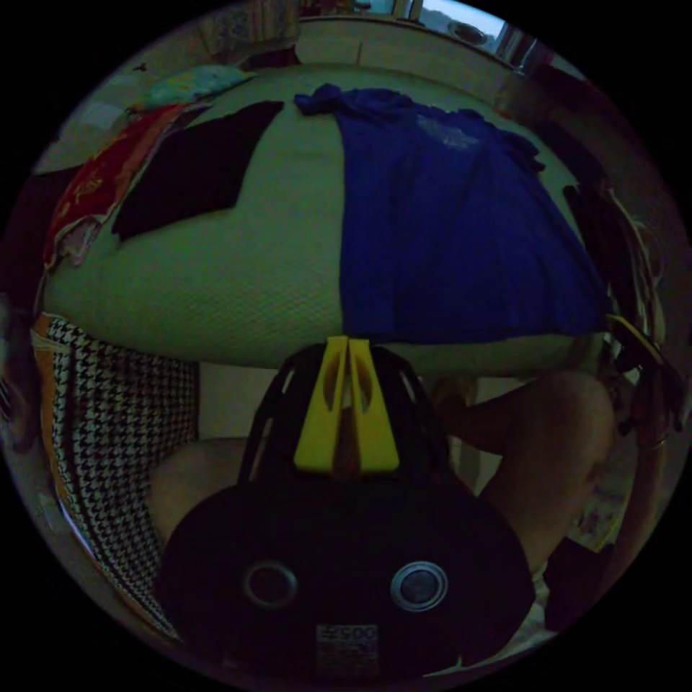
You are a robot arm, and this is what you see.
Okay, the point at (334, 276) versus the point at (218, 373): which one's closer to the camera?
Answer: the point at (334, 276)
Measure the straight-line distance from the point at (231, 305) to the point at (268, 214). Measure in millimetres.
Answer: 174 mm
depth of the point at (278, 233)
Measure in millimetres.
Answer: 291 mm
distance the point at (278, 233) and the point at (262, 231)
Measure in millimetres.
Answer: 31 mm
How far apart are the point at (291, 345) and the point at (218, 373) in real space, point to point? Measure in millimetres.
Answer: 900 mm
